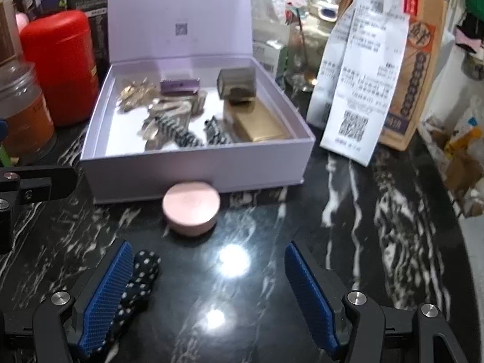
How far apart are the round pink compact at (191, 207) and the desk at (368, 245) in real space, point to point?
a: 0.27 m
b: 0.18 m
b
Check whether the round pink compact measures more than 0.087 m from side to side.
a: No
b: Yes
a
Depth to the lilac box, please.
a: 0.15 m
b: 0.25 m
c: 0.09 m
b
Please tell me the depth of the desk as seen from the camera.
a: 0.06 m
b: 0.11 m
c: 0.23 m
c
